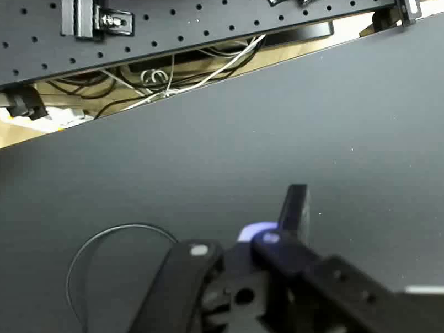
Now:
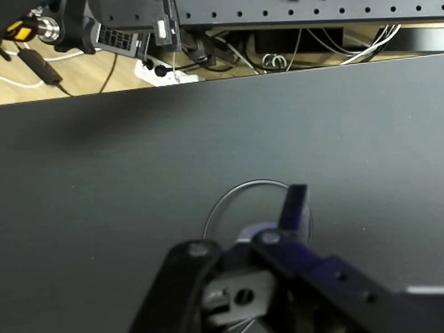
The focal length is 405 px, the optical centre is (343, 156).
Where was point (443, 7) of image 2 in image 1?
[256, 23]
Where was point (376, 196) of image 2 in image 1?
[240, 214]
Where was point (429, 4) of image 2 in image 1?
[241, 22]
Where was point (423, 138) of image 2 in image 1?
[271, 149]
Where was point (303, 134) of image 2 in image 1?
[150, 172]
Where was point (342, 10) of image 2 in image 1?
[154, 44]
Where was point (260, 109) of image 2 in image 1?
[97, 157]
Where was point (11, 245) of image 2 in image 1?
out of view
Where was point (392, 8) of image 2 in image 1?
[205, 32]
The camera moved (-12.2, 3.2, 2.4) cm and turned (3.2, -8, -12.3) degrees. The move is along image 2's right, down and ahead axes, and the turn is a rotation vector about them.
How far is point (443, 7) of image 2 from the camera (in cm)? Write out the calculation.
Same point in image 1: (256, 23)
Lens distortion: small
With the camera's turn undone = (256, 23) rotated by (-3.2, 8, 12.3) degrees = (341, 40)
Parallax in x = 341 − 443 = -102 px
Pixels from centre = 341 − 343 = -2 px
Depth = (focal length × move right − pixels from centre × move ahead) ÷ parallax = (405 × (-12.2) − (-2) × 2.4) ÷ (-102) = (-4941 − (-4.8)) ÷ (-102) = -4936.2 ÷ (-102) = 48.4 cm
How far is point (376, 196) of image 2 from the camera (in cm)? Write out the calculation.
Same point in image 1: (240, 214)
Lens distortion: small
With the camera's turn undone = (240, 214) rotated by (-3.2, 8, 12.3) degrees = (285, 218)
Parallax in x = 285 − 376 = -91 px
Pixels from centre = 285 − 343 = -58 px
Depth = (focal length × move right − pixels from centre × move ahead) ÷ parallax = (405 × (-12.2) − (-58) × 2.4) ÷ (-91) = (-4941 − (-139.2)) ÷ (-91) = -4801.8 ÷ (-91) = 52.8 cm
